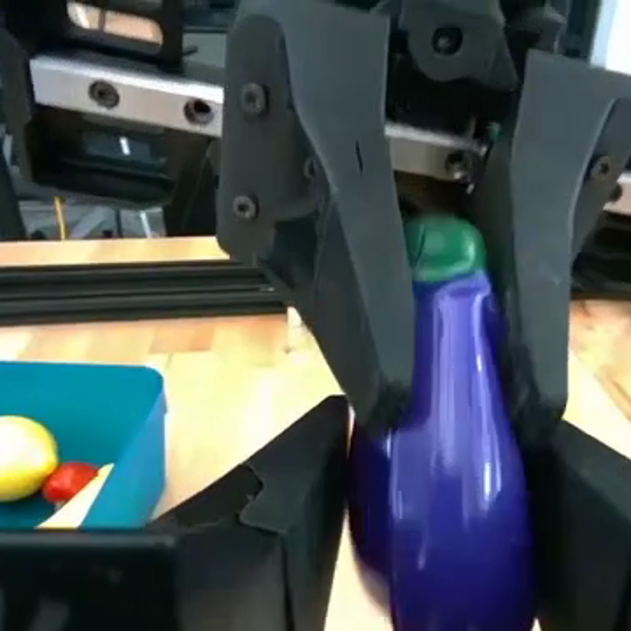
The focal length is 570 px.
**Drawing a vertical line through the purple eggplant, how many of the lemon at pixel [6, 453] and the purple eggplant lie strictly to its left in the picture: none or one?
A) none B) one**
B

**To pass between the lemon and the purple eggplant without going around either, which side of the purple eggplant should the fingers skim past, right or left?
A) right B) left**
B

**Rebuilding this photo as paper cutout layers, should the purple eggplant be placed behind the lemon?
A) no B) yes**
A

